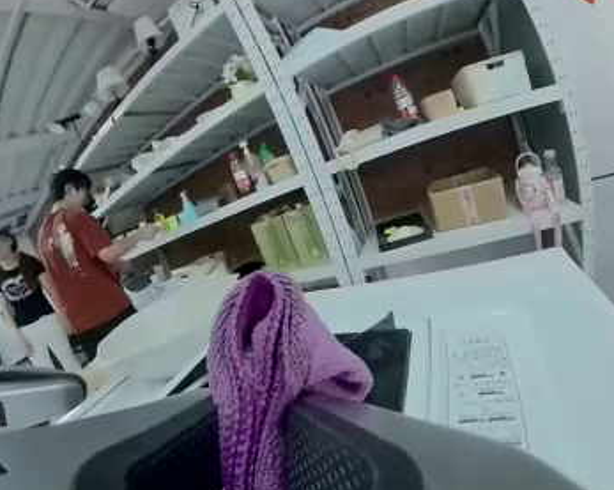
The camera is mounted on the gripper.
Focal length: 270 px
depth to pixel (282, 257):
1.3 metres
depth at pixel (137, 321):
0.5 metres
pixel (220, 172) z-depth:
2.0 metres
